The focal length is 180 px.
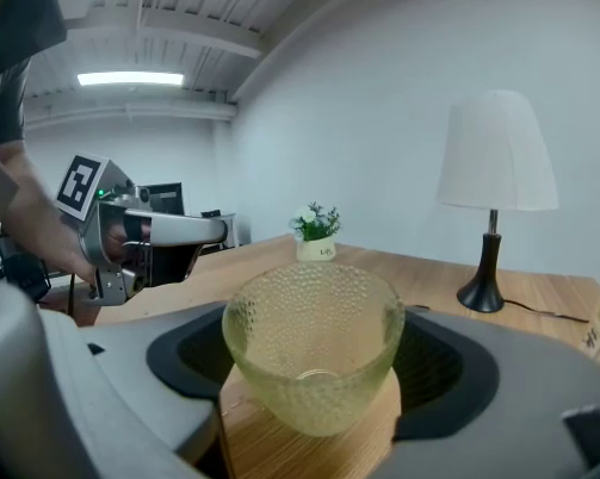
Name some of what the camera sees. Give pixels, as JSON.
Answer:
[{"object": "cup", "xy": [311, 350]}]

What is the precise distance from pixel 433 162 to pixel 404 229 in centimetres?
41.7

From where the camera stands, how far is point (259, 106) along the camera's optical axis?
1.78 m

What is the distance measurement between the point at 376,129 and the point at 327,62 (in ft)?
2.38

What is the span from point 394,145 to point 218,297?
110.3cm

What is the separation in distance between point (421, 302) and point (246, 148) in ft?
8.32

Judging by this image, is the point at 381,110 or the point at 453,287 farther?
the point at 381,110

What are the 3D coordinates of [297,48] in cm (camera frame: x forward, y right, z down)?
(112.8, -5.5, -174.4)

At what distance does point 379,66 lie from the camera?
736 millimetres

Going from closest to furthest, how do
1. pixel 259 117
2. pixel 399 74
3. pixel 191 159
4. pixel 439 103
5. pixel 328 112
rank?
pixel 439 103
pixel 399 74
pixel 328 112
pixel 259 117
pixel 191 159

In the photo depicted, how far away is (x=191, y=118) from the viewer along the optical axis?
2510 millimetres

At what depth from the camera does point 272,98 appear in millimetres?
1571

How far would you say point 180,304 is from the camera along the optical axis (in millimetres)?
379

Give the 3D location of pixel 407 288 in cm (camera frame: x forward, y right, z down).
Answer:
(35.7, 23.2, 11.4)

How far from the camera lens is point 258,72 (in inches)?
62.36

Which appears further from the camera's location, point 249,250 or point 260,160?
point 260,160

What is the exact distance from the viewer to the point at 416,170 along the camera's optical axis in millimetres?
829

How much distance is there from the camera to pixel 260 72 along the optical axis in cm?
157.8
